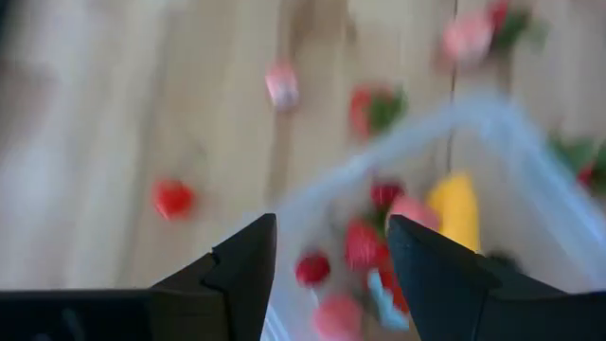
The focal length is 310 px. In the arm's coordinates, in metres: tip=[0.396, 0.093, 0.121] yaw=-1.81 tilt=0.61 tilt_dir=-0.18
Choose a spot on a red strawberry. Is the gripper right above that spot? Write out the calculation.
Red strawberry: at (312, 270)
Going straight down, the gripper lands at: (327, 242)
Error right in the image: about -0.011 m
Error up in the image: about -0.019 m
Image right, in the arm's axes = (cos(yaw), sin(yaw)) = (cos(-1.81), sin(-1.81)) = (-0.237, -0.972)
Image up, in the arm's axes = (-sin(yaw), cos(yaw)) = (0.972, -0.237)
Move = error right * image right + error up * image up = -0.011 * (-0.237, -0.972) + (-0.019) * (0.972, -0.237) = (-0.016, 0.015) m
New position = tip + move = (0.396, 0.093) + (-0.016, 0.015) = (0.380, 0.108) m
Length of the move = sqrt((-0.016)^2 + 0.015^2) = 0.022 m
Lined up (within 0.02 m)? 0.022 >= 0.02, so no
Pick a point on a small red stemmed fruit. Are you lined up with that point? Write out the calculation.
Small red stemmed fruit: at (173, 193)
Going straight down, the gripper lands at: (327, 242)
Error right in the image: about -0.110 m
Error up in the image: about 0.034 m
Image right, in the arm's axes = (cos(yaw), sin(yaw)) = (cos(-1.81), sin(-1.81)) = (-0.237, -0.972)
Image up, in the arm's axes = (-sin(yaw), cos(yaw)) = (0.972, -0.237)
Move = error right * image right + error up * image up = -0.110 * (-0.237, -0.972) + 0.034 * (0.972, -0.237) = (0.059, 0.099) m
New position = tip + move = (0.396, 0.093) + (0.059, 0.099) = (0.455, 0.192) m
Length of the move = sqrt(0.059^2 + 0.099^2) = 0.115 m
Lined up (within 0.02 m)? 0.115 >= 0.02, so no
